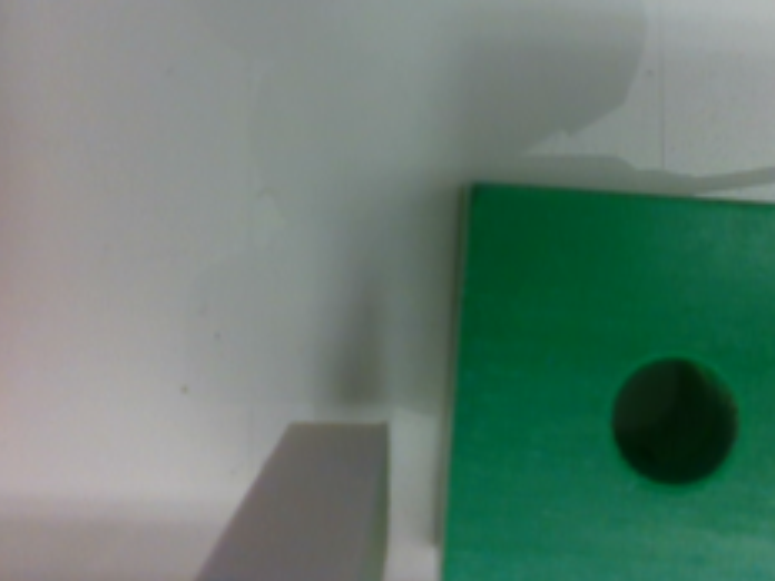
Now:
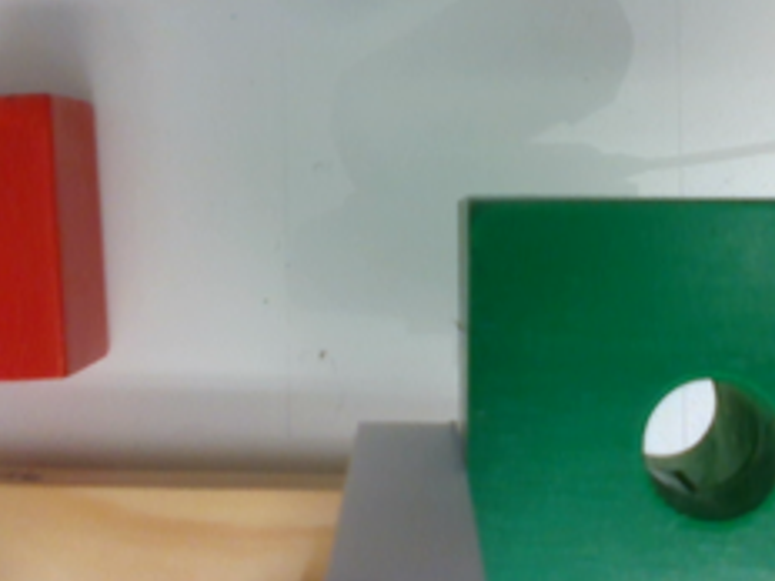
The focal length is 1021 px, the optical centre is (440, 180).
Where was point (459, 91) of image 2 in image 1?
[469, 90]
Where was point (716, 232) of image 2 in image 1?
moved
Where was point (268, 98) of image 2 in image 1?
[194, 95]
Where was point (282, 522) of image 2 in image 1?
out of view
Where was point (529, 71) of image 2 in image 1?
[569, 62]
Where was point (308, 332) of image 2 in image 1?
[247, 434]
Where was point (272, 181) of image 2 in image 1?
[197, 216]
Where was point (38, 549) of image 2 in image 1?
out of view
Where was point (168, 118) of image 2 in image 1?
[47, 122]
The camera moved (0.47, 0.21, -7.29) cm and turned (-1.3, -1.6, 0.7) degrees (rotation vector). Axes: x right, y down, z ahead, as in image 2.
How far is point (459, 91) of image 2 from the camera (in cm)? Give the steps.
Match in image 1: (469, 90)
Lens distortion: small
With the camera's turn undone = (469, 90) rotated by (1.3, 1.6, -0.7) degrees = (496, 66)
Disparity in x = 496 − 459 = 37 px
Pixels from centre = 496 − 440 = 56 px
Depth = (focal length × move right − pixels from centre × move ahead) ÷ disparity = (1021 × 0.47 − 56 × (-7.29)) ÷ 37 = (479.87 − (-408.24)) ÷ 37 = 888.11 ÷ 37 = 24.0 cm
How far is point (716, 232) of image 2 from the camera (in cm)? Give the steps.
Match in image 1: it moved, so can't triangulate
Estimated depth ≈ 10.8 cm
